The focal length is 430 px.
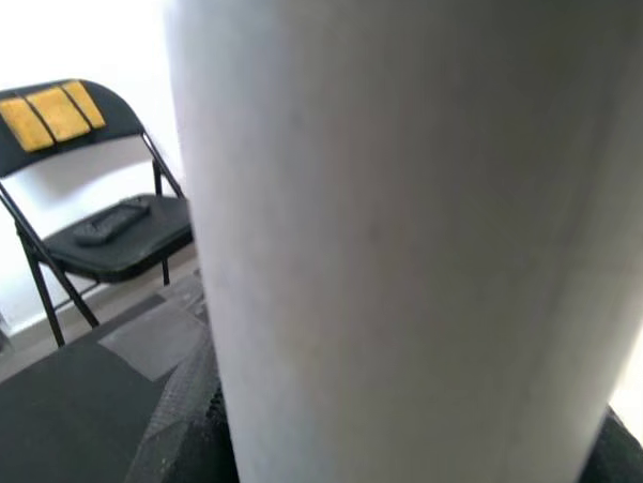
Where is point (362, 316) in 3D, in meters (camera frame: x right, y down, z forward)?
(0.005, 0.009, 0.050)

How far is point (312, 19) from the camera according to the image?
1.55 inches

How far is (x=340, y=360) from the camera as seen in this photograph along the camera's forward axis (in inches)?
2.10

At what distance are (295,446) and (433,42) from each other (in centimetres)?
5.4

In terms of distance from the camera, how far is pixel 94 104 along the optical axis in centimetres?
113.8

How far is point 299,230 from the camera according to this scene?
48mm

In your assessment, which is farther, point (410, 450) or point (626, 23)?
point (410, 450)

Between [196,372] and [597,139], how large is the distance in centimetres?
6.1

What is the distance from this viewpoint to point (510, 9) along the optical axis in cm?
3.7

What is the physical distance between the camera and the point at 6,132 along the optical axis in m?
0.950

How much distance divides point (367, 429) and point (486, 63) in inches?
1.80

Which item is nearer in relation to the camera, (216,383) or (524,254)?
(524,254)

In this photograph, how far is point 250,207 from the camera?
0.049 m

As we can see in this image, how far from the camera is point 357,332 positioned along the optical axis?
0.051 metres

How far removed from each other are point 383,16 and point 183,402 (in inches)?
2.21

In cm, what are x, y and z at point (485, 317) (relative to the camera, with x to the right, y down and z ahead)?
(1.9, 0.9, 4.9)

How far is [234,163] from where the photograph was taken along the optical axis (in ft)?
0.155

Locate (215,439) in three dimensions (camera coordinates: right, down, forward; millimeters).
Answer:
(-15, 28, 62)

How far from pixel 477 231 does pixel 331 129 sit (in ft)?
0.061

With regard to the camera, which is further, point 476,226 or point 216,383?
point 216,383

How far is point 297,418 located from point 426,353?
0.020 m
